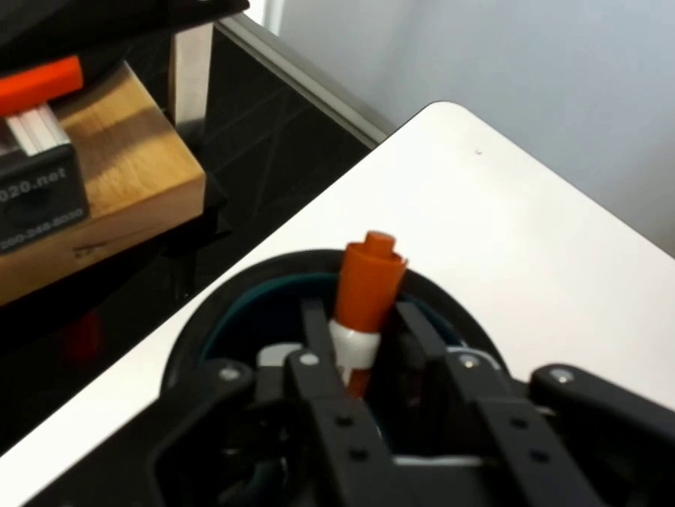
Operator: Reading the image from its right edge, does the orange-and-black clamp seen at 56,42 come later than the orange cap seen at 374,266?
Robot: Yes.
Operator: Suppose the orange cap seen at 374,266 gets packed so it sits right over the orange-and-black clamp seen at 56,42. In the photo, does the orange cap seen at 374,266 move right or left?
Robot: Left.
